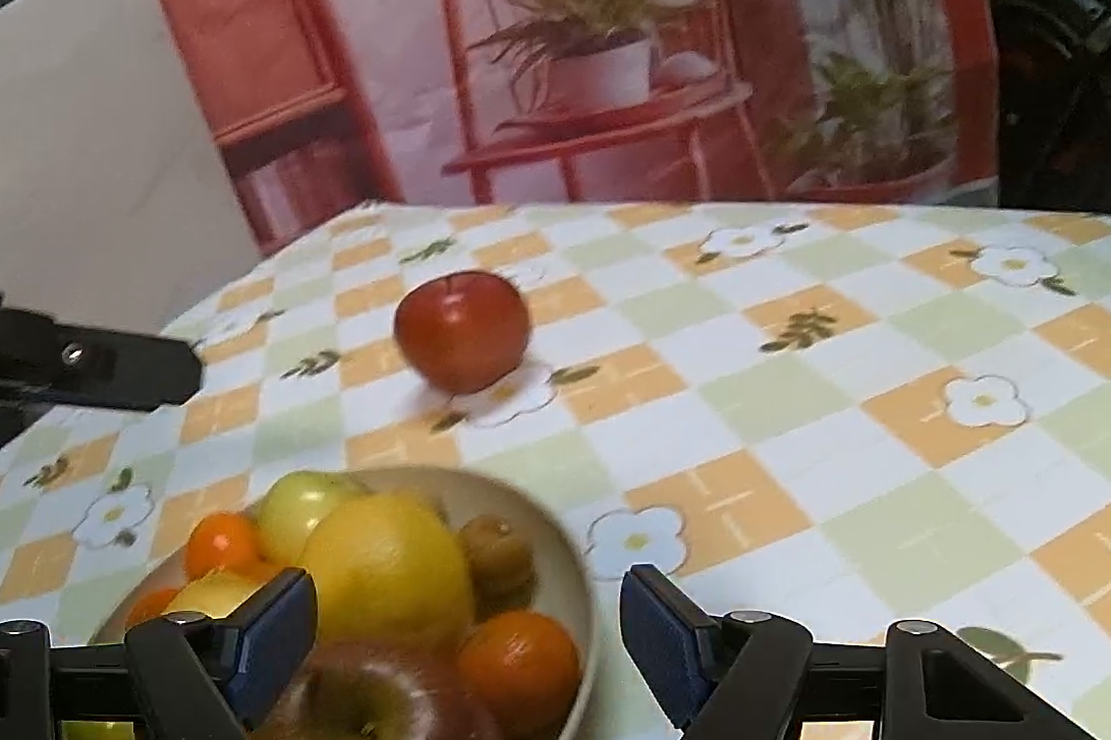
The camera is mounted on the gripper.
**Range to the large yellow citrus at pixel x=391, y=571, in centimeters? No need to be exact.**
About 23 centimeters.

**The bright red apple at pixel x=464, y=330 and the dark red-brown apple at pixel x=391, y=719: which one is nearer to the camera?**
The dark red-brown apple.

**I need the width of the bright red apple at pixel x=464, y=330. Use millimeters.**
About 67 millimeters.

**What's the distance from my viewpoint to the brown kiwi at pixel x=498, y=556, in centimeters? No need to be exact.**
About 25 centimeters.

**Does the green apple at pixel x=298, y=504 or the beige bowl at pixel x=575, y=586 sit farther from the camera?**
The green apple.

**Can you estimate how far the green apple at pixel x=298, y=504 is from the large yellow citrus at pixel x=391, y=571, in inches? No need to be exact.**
About 3 inches.

